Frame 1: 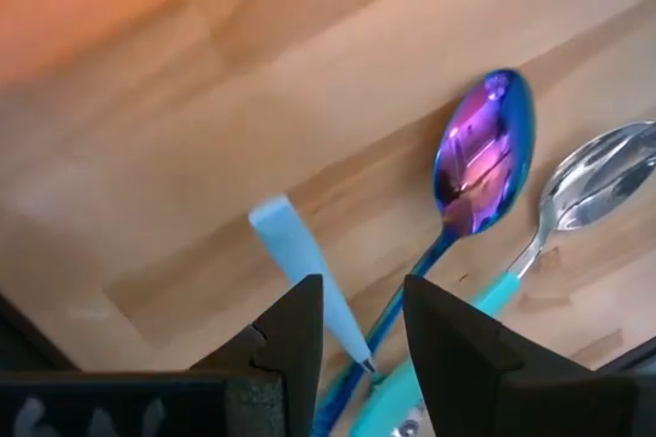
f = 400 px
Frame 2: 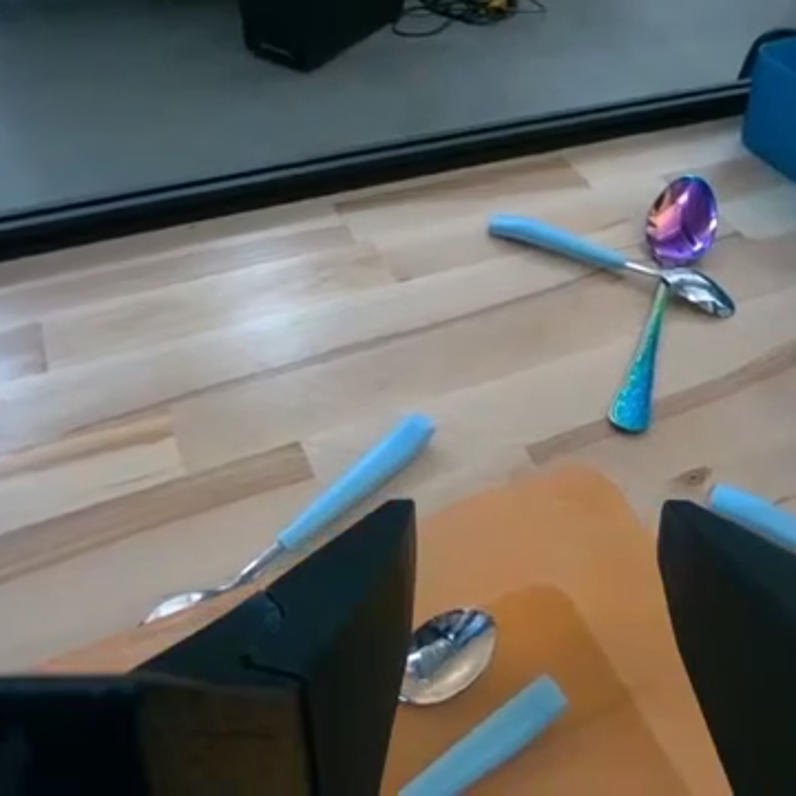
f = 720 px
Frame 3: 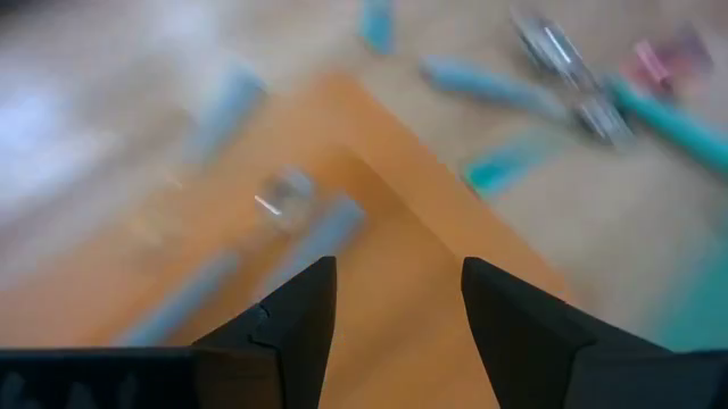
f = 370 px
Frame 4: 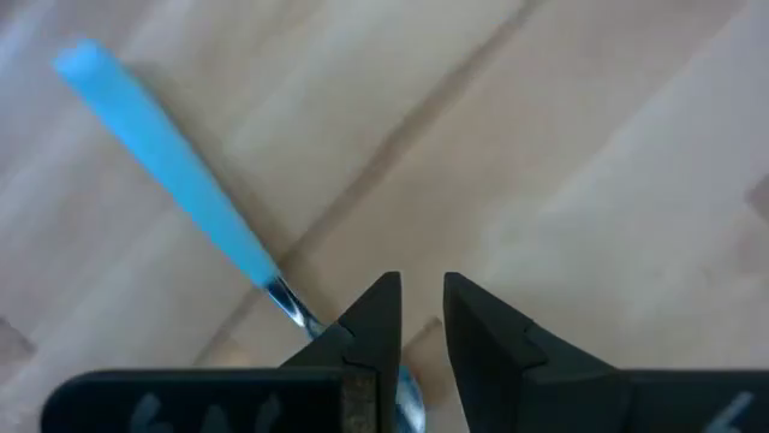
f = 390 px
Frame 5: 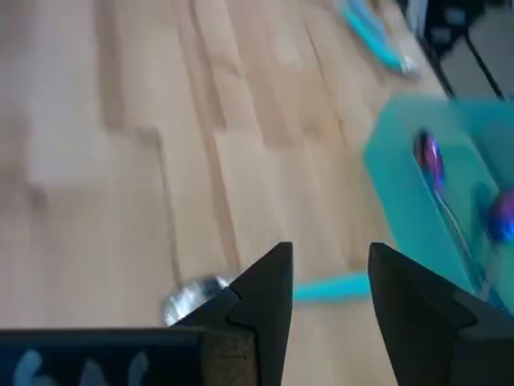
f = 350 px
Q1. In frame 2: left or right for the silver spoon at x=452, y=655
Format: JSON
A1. {"result": "left"}

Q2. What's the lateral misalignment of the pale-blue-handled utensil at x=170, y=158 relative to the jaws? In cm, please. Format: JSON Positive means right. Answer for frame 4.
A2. {"right_cm": -8}

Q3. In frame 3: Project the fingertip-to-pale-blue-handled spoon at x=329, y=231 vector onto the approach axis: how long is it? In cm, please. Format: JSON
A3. {"result_cm": 13}

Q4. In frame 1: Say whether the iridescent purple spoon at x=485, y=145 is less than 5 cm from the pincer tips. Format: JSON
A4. {"result": false}

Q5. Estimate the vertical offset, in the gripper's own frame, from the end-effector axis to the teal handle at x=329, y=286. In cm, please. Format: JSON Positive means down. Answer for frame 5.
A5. {"down_cm": 10}

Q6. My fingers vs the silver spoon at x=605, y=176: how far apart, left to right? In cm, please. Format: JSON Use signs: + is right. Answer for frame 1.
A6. {"right_cm": 12}

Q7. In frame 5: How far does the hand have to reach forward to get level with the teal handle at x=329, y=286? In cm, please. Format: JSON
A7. {"result_cm": 13}

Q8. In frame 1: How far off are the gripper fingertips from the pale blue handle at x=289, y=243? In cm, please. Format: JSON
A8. {"result_cm": 5}

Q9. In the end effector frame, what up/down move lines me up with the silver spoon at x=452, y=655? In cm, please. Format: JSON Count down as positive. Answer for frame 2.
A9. {"down_cm": 12}

